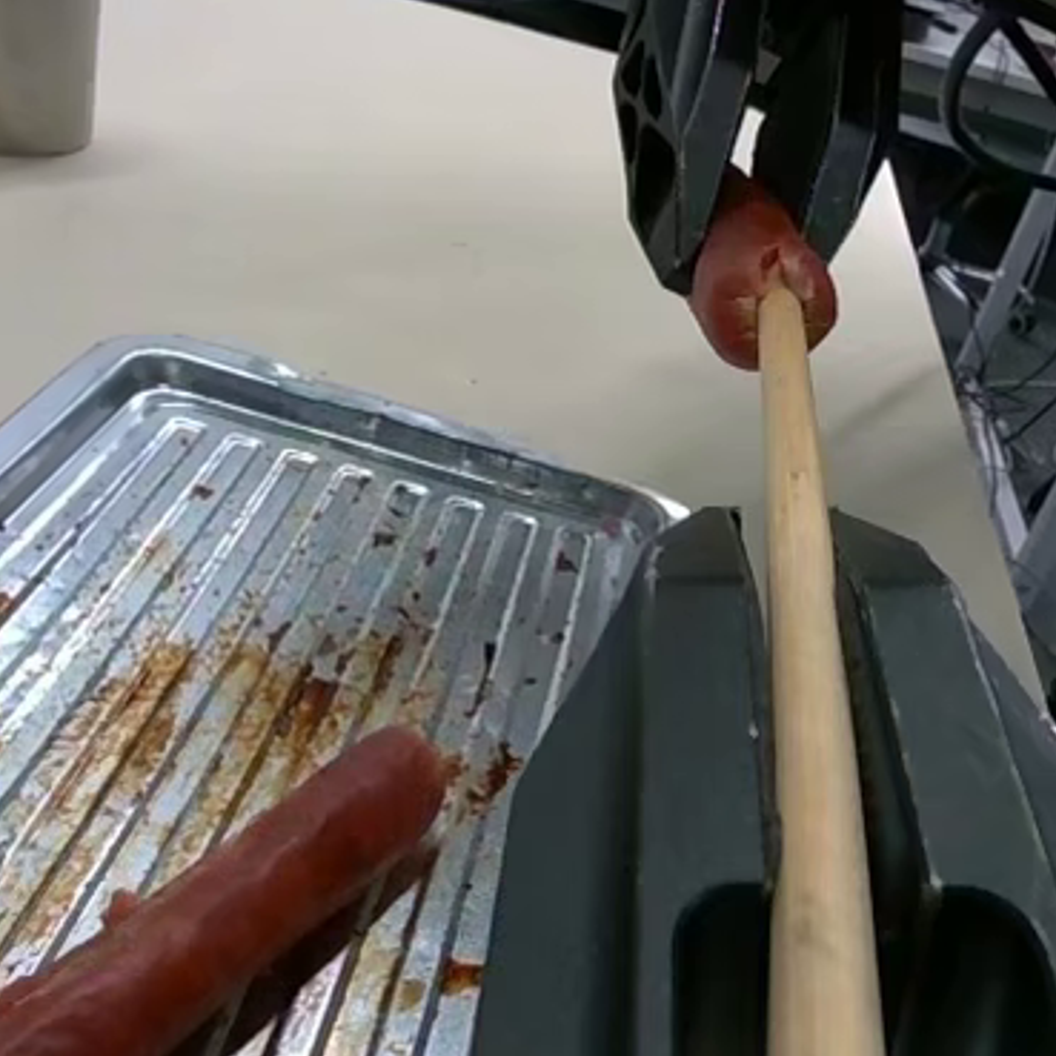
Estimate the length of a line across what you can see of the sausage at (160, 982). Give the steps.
True size ~ 1.7 cm
Endpoints: (107, 920), (199, 1027)
Size in pixels = sqrt((199 - 107)**2 + (1027 - 920)**2) = 141 px
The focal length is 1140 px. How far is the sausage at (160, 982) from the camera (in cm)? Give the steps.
Distance = focal length * true size / size in pixels = 1140 * 1.7 / 141 = 13.7 cm
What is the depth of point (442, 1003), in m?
0.159
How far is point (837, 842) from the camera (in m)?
0.061
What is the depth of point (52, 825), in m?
0.166
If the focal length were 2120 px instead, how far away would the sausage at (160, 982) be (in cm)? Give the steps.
Distance = focal length * true size / size in pixels = 2120 * 1.7 / 141 = 25.6 cm
